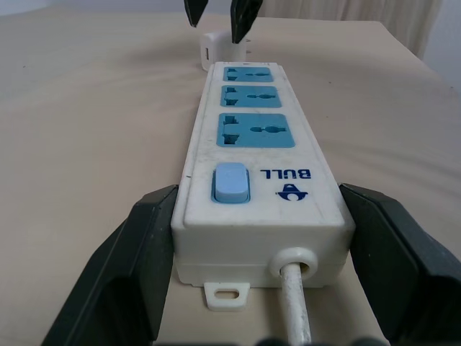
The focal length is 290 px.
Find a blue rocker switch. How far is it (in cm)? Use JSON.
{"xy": [232, 182], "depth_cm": 9.2}
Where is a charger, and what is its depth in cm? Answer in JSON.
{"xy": [224, 48], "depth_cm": 28.7}
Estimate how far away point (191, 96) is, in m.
0.264
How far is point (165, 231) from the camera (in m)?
0.082
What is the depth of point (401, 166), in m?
0.176
